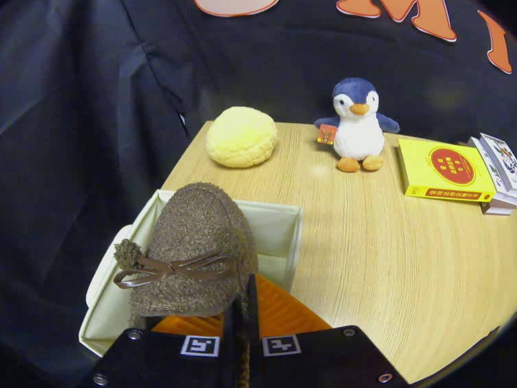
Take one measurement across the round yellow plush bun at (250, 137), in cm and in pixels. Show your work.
Physical size ≈ 16.0 cm
Opposite edges: (205, 137), (277, 137)
Size in pixels = 277 − 205 = 72 px
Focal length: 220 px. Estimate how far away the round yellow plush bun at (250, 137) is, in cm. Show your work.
Distance from the camera = focal length × physical size / size in pixels = 220 × 16.0 / 72 = 48.9 cm
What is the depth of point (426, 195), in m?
0.370
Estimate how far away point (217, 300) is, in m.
0.103
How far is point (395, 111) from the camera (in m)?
0.536
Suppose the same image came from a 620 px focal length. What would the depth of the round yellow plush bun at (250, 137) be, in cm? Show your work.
Distance from the camera = focal length × physical size / size in pixels = 620 × 16.0 / 72 = 137.8 cm
